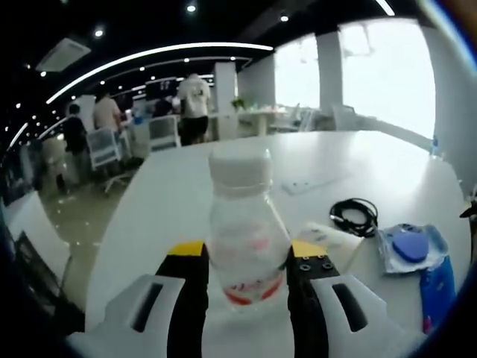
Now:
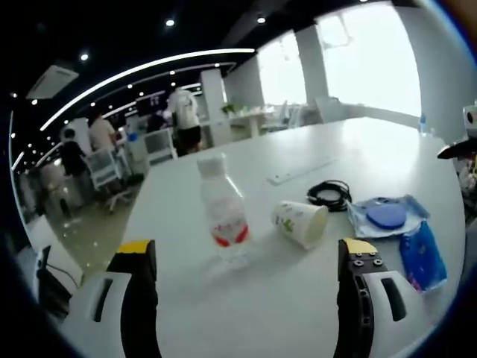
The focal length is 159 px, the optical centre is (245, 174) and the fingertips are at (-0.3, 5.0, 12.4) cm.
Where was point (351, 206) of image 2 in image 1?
[380, 233]
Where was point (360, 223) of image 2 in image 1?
[389, 254]
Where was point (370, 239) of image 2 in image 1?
[398, 274]
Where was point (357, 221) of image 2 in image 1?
[386, 253]
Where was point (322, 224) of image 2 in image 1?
[350, 253]
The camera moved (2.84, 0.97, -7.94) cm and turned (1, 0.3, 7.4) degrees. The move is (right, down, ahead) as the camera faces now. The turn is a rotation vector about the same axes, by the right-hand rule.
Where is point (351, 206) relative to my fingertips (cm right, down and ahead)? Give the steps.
Same point in image 1: (380, 233)
Lens distortion: too large to triangulate
Depth ≈ 26.3 cm
Right of the camera ≈ 21.4 cm
Down from the camera ≈ 6.3 cm
From the fingertips = (right, down, depth) - fingertips = (21.4, 6.3, 26.3) - (-0.3, 5.0, 12.4) = (21.7, 1.3, 13.9) cm
Between the fingers? no
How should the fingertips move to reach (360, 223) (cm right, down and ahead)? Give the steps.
Same point in image 1: (389, 254)
Lens distortion: too large to triangulate
Depth ≈ 22.4 cm
Right of the camera ≈ 21.1 cm
Down from the camera ≈ 8.9 cm
From the fingertips = (right, down, depth) - fingertips = (21.1, 8.9, 22.4) - (-0.3, 5.0, 12.4) = (21.4, 3.9, 10.0) cm
Between the fingers? no
